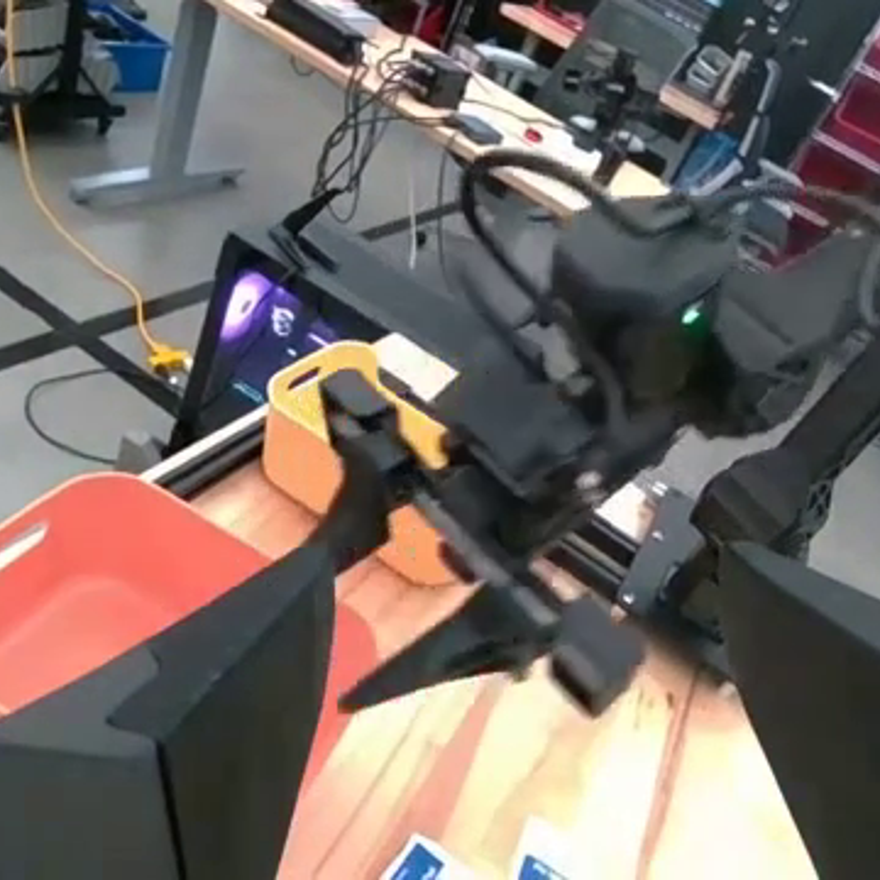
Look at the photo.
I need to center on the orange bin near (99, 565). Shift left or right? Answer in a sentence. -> For the orange bin near (99, 565), it's left.
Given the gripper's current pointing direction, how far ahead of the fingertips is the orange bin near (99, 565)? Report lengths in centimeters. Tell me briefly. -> 33 cm along the approach axis.
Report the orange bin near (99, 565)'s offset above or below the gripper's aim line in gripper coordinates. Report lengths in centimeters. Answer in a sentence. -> Move 17 cm down.
